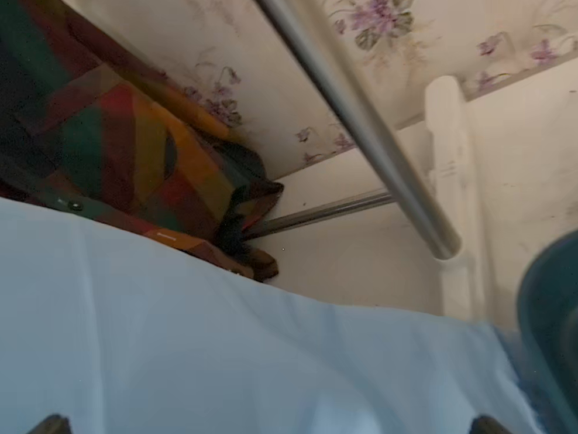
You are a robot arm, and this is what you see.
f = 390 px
Query: Give the depth of the spot at pixel (543, 282) relative to the camera.
Result: about 25.9 cm
Query: Depth reading at the spot at pixel (542, 337)?
Result: about 25.6 cm
Query: How far is the spot at pixel (460, 231) from where the picture was taken?
Result: about 32.0 cm
Query: I need to know which of the spot at pixel (434, 222) and the spot at pixel (65, 424) is farther from the camera.
Result: the spot at pixel (434, 222)
Query: distance camera the spot at pixel (395, 192)
Result: about 24.4 cm
Query: Give me the range from the camera to the spot at pixel (573, 268).
Result: about 26.5 cm
